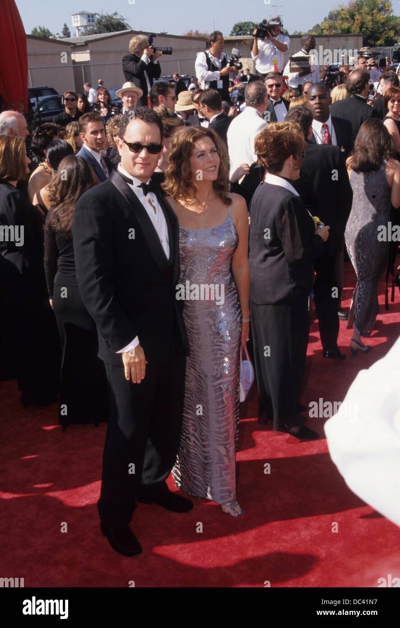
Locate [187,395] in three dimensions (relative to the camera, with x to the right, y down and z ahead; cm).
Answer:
(-7, 41, 304)

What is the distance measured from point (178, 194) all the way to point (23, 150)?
1.60 m

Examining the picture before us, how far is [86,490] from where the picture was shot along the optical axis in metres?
3.24

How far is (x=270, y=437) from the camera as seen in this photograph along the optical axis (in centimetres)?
370

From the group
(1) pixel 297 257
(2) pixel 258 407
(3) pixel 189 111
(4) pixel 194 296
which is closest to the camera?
(4) pixel 194 296

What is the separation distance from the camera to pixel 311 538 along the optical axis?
2783mm

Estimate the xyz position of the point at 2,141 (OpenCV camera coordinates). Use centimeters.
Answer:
(-128, -112, 387)

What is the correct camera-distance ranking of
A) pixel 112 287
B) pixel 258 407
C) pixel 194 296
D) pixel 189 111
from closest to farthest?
pixel 112 287, pixel 194 296, pixel 258 407, pixel 189 111

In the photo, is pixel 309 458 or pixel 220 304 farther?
pixel 309 458

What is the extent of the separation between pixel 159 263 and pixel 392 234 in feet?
8.64

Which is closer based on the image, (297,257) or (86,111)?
(297,257)

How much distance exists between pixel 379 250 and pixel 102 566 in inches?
119

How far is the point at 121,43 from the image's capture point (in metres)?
32.7

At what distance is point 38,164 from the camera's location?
6.27 meters

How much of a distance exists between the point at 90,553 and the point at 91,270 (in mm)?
1350

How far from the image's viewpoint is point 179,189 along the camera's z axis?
284cm

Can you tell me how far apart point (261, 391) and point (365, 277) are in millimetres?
1405

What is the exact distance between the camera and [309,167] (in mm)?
4262

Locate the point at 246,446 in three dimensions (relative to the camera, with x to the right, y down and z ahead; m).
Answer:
(0.28, 0.80, 3.61)

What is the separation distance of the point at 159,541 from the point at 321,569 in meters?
0.77

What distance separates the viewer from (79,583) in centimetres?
258

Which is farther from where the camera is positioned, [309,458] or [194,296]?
[309,458]

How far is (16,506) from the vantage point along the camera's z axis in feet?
10.3
